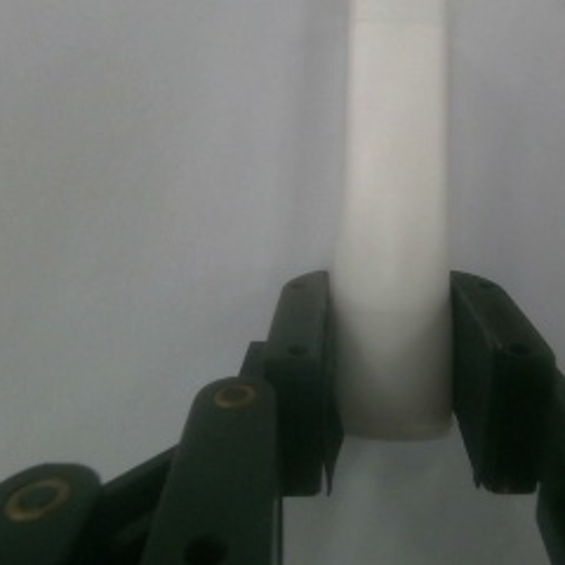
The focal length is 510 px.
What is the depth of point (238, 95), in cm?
11.6
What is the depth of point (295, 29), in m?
0.117
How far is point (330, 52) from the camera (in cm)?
11.7
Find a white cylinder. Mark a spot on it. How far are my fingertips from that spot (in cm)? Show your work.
Where the fingertips would meet: pixel (382, 316), depth ≈ 11.4 cm
White cylinder: pixel (391, 264), depth ≈ 7.8 cm
Forward = object depth - fingertip depth = 7.8 - 11.4 = -3.6 cm
Right of the fingertips ≈ -0.2 cm
Down from the fingertips ≈ -1.0 cm
Straight-line distance = sqrt(forward^2 + right^2 + down^2) = sqrt((-3.6)^2 + (-0.2)^2 + (-1.0)^2) = 3.7 cm
